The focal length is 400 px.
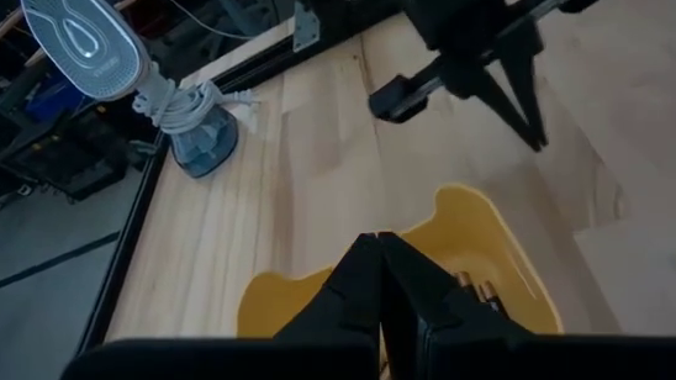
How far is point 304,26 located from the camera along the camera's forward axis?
66.7cm

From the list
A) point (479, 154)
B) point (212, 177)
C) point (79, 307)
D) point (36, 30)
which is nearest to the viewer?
point (479, 154)

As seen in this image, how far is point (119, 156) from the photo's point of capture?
272.3 centimetres

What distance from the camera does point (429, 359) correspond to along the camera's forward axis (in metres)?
0.062

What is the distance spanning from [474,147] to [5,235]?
401.9 cm

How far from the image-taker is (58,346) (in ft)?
6.451

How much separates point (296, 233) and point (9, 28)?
384.7 cm

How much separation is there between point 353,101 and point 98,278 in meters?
2.190

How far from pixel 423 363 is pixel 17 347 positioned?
9.294 feet

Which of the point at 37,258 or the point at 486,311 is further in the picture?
the point at 37,258

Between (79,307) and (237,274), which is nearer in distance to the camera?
(237,274)

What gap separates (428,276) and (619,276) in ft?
0.855

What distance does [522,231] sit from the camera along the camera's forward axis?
1.048 ft

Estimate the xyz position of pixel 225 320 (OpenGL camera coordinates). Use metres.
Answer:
(-0.117, -0.135, -0.415)

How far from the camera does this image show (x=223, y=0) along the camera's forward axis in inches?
107.46

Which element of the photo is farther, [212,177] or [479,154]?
[212,177]

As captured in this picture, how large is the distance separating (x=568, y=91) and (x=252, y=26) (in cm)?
279.3

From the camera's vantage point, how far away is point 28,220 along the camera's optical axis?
124.11 inches

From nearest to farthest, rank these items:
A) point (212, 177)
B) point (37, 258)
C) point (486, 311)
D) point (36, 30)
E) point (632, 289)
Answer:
point (486, 311) < point (632, 289) < point (36, 30) < point (212, 177) < point (37, 258)

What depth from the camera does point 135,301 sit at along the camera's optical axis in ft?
1.661

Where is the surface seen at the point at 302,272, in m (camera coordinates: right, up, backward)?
(-0.035, -0.082, -0.403)

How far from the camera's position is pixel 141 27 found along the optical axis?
338.4 cm

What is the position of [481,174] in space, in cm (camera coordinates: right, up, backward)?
(13.3, 1.4, -36.9)
